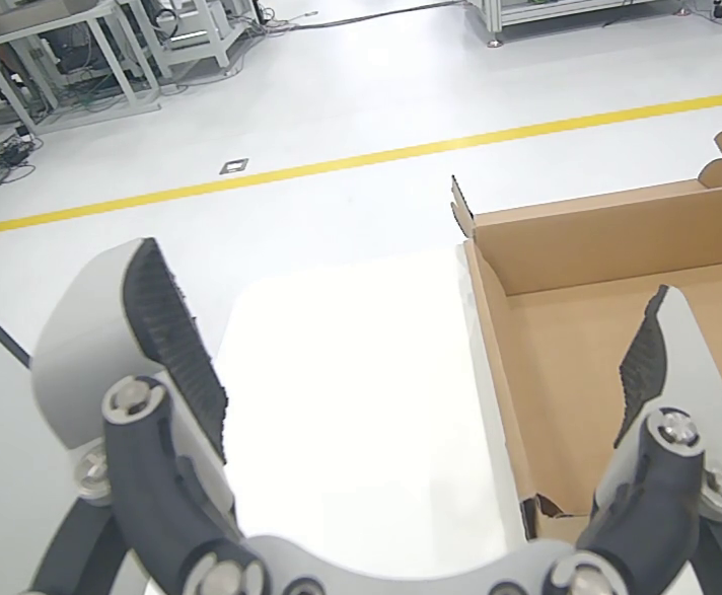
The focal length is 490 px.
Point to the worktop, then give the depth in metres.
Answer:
(338,412), 0.375 metres

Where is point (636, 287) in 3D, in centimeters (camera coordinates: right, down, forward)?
(22.7, -0.8, 38.2)

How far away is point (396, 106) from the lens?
2400 mm

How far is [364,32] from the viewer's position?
340.1 cm

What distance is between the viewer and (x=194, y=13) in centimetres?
330.6

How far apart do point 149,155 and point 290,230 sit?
1276 mm

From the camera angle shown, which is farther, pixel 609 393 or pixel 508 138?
pixel 508 138

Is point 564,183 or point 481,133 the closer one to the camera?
point 564,183

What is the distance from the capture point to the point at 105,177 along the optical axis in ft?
8.287

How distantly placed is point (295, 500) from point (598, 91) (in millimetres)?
2338

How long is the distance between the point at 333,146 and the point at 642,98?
1401mm

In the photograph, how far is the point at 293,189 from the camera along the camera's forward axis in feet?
6.674

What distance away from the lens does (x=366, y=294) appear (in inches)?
17.91

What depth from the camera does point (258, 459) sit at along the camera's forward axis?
36.3 centimetres

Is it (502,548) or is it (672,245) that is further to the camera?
(672,245)

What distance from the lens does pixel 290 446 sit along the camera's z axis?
1.196ft

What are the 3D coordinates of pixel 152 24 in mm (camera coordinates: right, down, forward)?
(-1465, -1905, 3333)

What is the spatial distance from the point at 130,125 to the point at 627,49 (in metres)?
2.909
